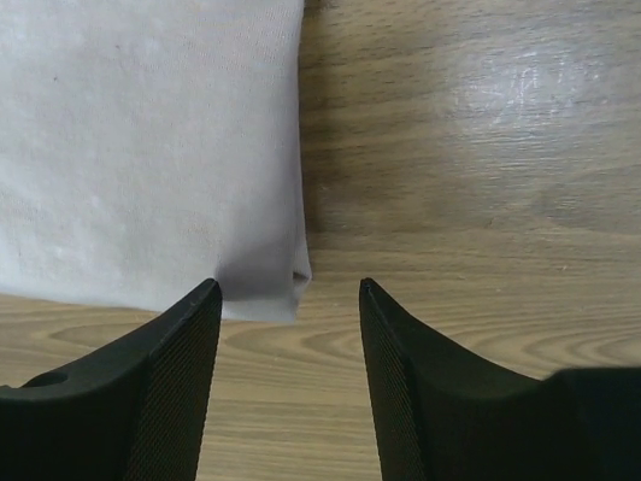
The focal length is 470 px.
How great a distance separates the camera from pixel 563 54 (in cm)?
12.6

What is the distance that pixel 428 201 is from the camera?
0.518ft

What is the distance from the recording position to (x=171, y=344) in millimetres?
96

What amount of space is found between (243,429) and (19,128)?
0.601 feet

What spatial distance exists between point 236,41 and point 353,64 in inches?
1.31

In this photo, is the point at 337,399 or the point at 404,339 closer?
the point at 404,339

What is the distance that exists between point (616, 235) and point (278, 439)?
0.189m

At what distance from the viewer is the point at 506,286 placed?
17.5 centimetres

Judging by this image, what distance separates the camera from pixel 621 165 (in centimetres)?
14.3

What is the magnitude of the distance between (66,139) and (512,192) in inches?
5.68

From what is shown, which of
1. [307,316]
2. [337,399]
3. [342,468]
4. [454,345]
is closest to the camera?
[454,345]

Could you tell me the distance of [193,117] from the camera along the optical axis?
0.458 ft

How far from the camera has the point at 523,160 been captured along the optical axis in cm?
14.5

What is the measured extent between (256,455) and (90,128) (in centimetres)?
20.2

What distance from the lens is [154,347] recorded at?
0.299ft

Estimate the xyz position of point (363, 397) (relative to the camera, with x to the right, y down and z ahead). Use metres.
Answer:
(0.020, 0.073, 0.225)

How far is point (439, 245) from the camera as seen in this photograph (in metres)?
0.168

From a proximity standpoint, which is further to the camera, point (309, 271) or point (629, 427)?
point (309, 271)

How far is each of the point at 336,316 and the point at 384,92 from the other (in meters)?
0.094

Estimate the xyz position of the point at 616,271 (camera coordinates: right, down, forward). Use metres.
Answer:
(0.102, 0.011, 0.166)

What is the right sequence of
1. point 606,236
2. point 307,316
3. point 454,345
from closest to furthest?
1. point 454,345
2. point 606,236
3. point 307,316

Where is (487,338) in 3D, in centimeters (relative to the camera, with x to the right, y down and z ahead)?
(6.7, 3.9, 19.2)

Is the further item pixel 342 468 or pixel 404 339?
pixel 342 468
